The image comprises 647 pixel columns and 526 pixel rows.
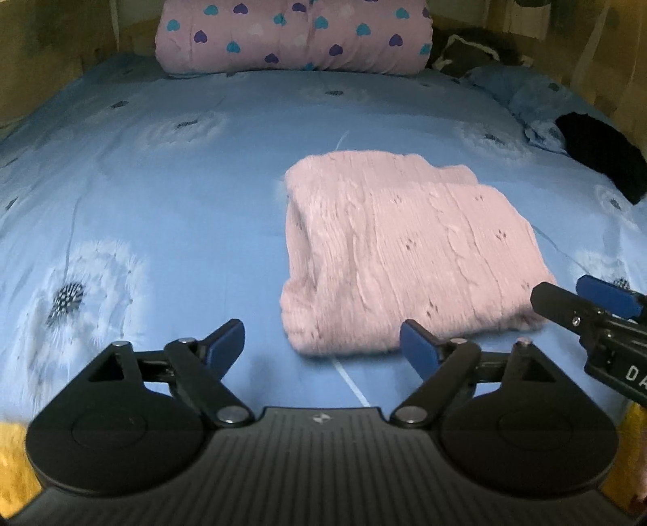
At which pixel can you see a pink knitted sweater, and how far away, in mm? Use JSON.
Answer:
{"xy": [409, 251], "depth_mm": 202}

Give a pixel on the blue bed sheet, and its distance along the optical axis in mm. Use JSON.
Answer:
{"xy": [161, 211], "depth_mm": 303}

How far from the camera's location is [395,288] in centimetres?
18.3

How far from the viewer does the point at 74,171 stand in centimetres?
37.7

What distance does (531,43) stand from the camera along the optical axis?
799 mm

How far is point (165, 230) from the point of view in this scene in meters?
0.28

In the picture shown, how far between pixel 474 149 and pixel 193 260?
0.47m

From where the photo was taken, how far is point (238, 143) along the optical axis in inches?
16.59

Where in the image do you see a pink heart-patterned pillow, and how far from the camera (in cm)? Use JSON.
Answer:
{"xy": [291, 36], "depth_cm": 69.7}

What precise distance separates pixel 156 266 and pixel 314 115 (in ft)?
1.33

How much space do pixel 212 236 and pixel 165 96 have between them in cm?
63.5

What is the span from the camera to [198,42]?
2.201 feet

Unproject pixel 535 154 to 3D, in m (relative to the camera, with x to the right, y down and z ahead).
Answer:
(0.442, -0.208, 0.490)

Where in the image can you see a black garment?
(602, 153)

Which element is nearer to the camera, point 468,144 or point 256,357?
point 256,357

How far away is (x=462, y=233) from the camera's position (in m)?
0.21

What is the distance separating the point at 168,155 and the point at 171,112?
0.24 meters

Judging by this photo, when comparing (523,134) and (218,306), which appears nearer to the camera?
(218,306)

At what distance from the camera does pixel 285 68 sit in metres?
0.80

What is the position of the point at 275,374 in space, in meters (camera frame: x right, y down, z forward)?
(-0.031, 0.078, 0.185)

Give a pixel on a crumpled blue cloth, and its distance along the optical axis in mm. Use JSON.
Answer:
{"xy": [525, 96], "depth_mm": 675}

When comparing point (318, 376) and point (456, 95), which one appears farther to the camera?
point (456, 95)
